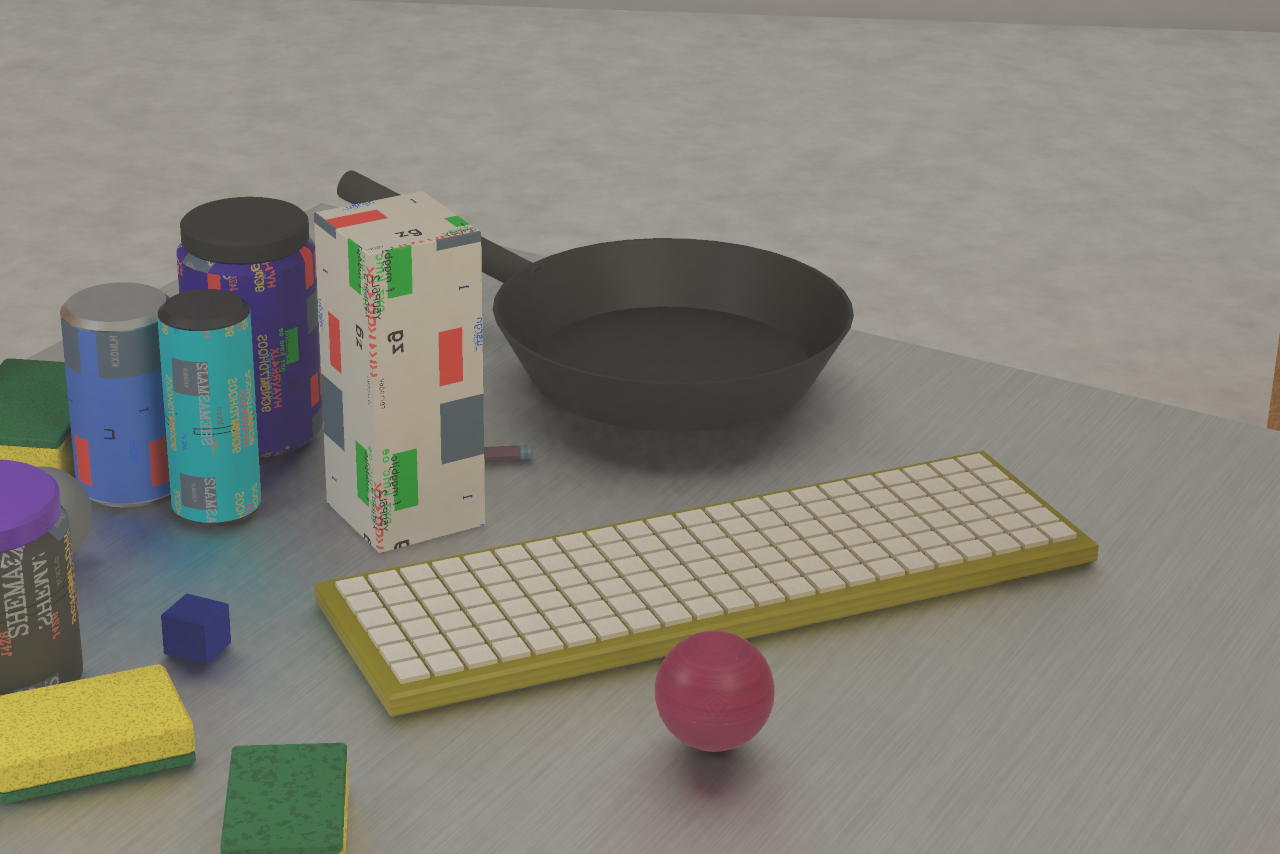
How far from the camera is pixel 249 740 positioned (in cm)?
133.5

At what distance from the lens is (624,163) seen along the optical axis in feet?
12.73

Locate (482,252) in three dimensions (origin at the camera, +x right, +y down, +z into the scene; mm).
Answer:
(-109, -121, 1799)

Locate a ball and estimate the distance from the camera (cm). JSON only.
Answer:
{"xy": [714, 691], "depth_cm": 129.6}

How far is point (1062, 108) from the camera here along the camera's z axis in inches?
162.55

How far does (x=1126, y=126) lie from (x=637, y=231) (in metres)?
0.89

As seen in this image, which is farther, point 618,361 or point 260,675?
point 618,361

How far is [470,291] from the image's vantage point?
4.833ft

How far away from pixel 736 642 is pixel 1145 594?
29.4 cm

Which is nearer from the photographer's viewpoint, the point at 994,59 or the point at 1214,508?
the point at 1214,508

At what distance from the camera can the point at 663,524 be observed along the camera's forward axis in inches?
59.60

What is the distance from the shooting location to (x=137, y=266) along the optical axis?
3.50m

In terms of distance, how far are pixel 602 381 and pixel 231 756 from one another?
0.44 meters

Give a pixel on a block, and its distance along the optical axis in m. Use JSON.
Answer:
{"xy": [196, 629], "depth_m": 1.390}

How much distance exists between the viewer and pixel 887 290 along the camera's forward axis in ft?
11.37

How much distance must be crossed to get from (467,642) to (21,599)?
236 millimetres

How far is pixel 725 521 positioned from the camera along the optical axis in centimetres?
151.8

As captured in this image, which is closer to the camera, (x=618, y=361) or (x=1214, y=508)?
(x=1214, y=508)

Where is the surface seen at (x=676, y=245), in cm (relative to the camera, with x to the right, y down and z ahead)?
(2.6, -12.8, 183.0)
